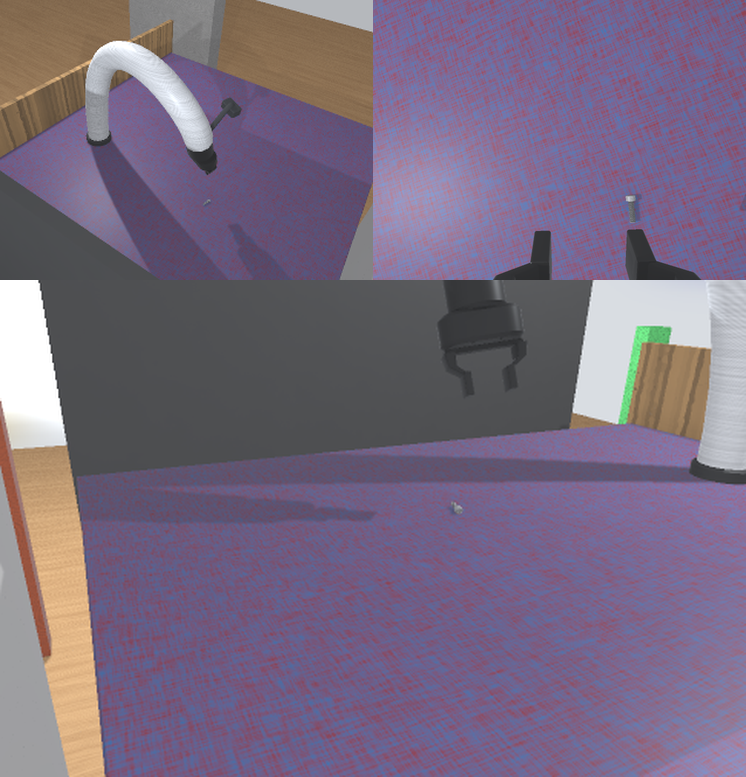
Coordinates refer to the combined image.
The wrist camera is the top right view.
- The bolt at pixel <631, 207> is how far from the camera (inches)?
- Approx. 12.3 inches.
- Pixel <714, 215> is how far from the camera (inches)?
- Approx. 12.1 inches.
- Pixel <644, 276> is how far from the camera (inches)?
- Approx. 6.1 inches.
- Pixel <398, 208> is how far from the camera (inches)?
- Approx. 14.4 inches.
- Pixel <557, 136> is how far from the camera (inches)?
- Approx. 13.3 inches.
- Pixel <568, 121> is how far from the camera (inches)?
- Approx. 13.3 inches.
